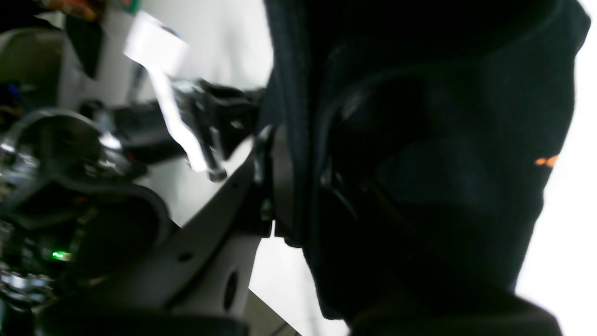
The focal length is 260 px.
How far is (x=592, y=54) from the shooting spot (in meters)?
0.132

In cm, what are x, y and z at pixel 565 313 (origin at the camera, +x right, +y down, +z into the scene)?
(14.9, 8.1, 14.0)

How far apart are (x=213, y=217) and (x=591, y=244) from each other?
192 millimetres

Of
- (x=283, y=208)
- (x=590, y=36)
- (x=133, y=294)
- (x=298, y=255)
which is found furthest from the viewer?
(x=298, y=255)

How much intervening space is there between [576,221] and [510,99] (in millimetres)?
76

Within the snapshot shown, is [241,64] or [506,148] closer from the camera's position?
[506,148]

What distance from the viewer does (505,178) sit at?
0.144 m

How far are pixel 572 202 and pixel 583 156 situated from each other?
25 mm

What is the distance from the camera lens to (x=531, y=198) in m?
0.141

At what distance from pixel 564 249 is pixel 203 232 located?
191mm

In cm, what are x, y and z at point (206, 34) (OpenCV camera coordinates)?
(-13.0, -18.7, 35.6)

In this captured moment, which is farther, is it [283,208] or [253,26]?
[253,26]

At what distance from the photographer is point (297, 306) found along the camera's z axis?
25.1 centimetres

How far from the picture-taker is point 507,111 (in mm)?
141

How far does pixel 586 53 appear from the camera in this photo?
13.2 centimetres

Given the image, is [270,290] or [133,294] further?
[270,290]

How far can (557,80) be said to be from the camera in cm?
13.3

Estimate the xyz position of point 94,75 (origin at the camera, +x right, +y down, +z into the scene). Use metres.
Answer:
(-0.514, -0.234, 0.637)

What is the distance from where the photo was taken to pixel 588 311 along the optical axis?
13.3cm

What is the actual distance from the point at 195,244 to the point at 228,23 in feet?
1.117

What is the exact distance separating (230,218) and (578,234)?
0.185 metres

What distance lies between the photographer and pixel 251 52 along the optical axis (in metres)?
0.301

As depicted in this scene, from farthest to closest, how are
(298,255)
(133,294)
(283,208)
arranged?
1. (298,255)
2. (283,208)
3. (133,294)
